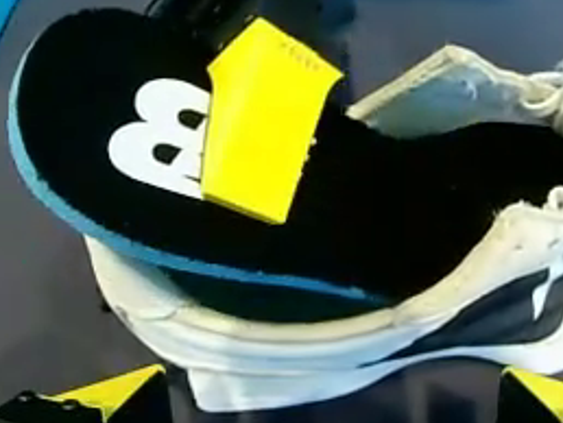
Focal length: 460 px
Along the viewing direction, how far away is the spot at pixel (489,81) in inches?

4.9

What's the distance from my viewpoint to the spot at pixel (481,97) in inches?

5.2

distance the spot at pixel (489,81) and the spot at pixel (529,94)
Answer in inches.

0.7

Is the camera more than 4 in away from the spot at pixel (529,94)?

Yes.

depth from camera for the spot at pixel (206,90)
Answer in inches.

4.2

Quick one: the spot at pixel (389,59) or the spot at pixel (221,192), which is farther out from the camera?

spot at pixel (389,59)

